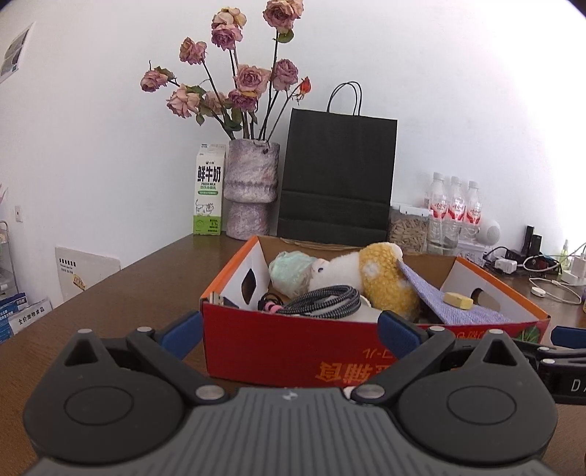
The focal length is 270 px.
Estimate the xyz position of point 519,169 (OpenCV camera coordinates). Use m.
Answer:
(0.736, -0.243, 0.626)

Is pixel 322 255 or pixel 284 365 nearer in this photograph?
pixel 284 365

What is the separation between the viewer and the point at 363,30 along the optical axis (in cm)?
59.0

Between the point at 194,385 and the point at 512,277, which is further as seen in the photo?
the point at 512,277

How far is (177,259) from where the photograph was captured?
47.3 cm

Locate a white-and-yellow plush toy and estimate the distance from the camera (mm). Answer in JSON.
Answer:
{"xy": [366, 282], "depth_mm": 297}

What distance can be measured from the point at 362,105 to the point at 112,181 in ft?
2.69

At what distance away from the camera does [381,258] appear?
29.5 centimetres

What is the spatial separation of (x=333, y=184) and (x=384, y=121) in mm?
191

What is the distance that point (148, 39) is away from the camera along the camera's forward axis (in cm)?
64.0

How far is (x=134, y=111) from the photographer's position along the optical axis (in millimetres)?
706

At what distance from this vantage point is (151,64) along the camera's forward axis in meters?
0.66

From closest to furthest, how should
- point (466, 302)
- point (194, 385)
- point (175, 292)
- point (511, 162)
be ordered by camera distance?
point (194, 385) < point (466, 302) < point (175, 292) < point (511, 162)

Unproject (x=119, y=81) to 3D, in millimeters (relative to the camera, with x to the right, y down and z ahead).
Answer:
(-593, -567, 682)

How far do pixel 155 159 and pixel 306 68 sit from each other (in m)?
0.52

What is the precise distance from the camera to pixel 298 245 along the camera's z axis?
1.301 ft

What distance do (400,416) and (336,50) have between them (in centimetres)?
81.8

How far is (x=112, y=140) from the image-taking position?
28.90 inches
